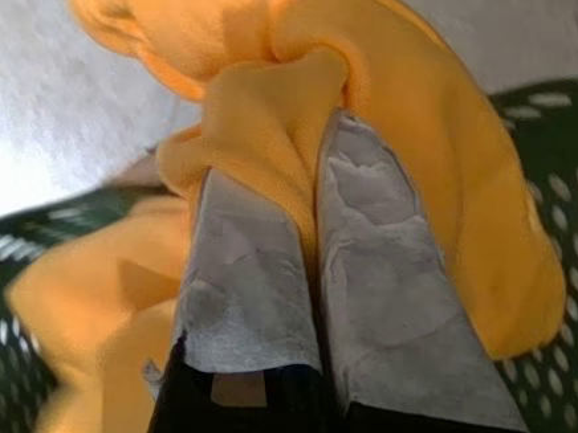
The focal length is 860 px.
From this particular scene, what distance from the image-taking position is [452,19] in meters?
0.697

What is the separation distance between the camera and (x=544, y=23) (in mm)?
706

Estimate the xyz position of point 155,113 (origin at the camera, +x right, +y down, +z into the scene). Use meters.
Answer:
(-0.103, -0.080, 0.657)

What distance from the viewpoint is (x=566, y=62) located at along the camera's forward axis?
2.339ft

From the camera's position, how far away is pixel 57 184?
25.44 inches

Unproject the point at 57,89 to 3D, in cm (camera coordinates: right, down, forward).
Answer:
(-17.7, -9.8, 64.4)

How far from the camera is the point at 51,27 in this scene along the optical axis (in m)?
0.643

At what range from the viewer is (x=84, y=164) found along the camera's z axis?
648mm

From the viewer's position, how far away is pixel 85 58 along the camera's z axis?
0.649m

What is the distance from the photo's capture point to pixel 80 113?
64.7 cm

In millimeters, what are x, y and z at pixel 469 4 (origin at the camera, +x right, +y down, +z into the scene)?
(144, -171, 696)

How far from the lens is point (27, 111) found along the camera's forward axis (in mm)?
640
